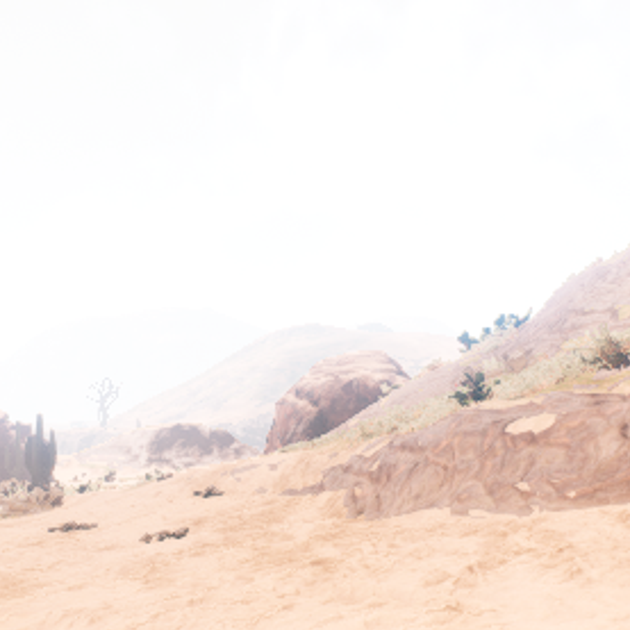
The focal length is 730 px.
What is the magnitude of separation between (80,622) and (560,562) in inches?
125

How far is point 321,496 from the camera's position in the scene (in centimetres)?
964

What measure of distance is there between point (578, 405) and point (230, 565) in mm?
4046

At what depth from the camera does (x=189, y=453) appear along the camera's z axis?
1895 inches

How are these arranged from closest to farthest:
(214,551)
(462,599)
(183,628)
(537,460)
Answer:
(183,628) < (462,599) < (214,551) < (537,460)

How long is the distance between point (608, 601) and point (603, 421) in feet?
11.9

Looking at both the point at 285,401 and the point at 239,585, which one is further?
the point at 285,401

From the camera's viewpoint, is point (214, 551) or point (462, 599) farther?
point (214, 551)

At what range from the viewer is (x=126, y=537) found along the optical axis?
27.0ft

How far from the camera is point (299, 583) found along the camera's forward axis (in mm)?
5387

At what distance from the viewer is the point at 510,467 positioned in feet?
25.1

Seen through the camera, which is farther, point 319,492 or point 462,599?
point 319,492

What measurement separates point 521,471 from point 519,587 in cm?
294

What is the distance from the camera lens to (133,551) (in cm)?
729

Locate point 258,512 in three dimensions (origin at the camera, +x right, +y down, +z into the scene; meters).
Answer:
(-0.78, 2.61, 9.35)

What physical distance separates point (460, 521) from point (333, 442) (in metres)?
5.10

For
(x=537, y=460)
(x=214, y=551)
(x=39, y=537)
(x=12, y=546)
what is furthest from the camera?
(x=39, y=537)

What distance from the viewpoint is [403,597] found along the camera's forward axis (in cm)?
477

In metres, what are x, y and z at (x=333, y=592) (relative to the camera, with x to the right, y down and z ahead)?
(0.10, 1.92, 4.96)

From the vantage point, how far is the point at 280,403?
1070 inches

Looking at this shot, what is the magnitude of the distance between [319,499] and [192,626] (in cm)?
538

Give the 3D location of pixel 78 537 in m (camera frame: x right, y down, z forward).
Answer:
(-2.94, 2.77, 8.58)

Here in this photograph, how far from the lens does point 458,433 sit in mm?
8615
